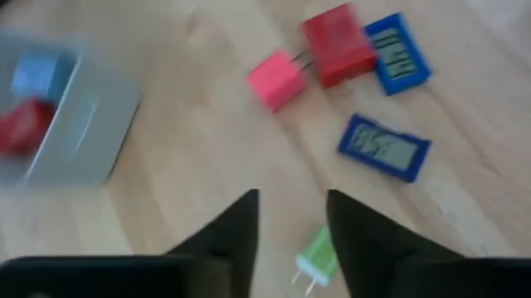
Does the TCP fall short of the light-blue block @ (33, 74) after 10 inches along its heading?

Nope.

